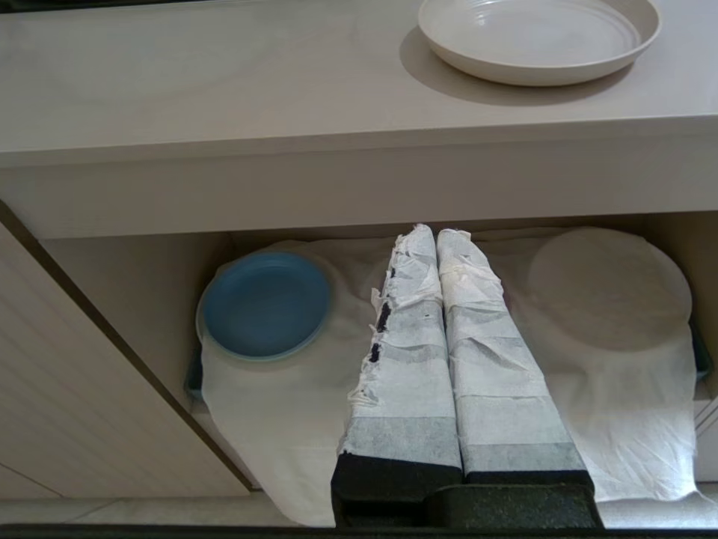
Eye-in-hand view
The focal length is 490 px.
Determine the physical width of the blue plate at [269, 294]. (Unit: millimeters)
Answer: 196 millimeters
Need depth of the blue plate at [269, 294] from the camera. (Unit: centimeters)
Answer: 80.4 centimeters
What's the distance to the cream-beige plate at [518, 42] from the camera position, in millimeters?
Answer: 434 millimeters
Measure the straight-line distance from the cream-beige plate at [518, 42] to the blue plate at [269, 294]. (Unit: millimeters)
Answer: 545 millimeters
